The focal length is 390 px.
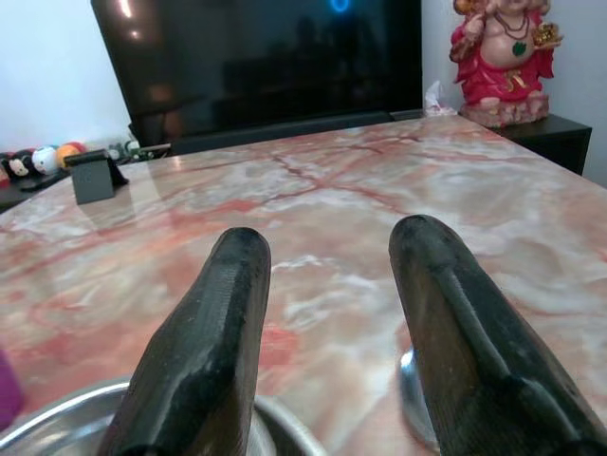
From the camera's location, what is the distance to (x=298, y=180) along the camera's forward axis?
554 mm

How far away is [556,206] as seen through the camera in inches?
14.53

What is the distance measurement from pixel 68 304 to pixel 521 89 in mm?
1282

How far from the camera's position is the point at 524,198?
0.395 metres

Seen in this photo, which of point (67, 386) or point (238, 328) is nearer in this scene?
point (238, 328)

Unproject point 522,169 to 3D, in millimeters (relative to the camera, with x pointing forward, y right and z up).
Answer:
(465, 263, 70)

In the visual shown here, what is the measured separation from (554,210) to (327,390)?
0.951 feet

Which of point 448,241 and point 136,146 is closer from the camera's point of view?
point 448,241

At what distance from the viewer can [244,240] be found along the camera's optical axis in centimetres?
9.2

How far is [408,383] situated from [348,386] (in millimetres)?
36

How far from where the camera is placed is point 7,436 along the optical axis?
165mm

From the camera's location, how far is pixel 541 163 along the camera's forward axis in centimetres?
47.2

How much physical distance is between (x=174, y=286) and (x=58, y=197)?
493 millimetres

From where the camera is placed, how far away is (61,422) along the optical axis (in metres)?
0.171

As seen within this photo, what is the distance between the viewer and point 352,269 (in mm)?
326

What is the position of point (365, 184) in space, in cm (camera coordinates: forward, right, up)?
(49.4, 7.6, 5.4)

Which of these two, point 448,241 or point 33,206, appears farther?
point 33,206

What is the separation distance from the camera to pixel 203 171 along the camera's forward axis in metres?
0.682

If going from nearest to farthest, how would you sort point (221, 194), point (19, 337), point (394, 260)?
point (394, 260) < point (19, 337) < point (221, 194)

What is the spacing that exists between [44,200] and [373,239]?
0.635m

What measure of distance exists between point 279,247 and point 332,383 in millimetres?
178

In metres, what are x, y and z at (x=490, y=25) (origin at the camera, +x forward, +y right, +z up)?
(1.119, 0.543, 0.596)

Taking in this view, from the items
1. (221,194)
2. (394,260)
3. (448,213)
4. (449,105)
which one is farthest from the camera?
(449,105)
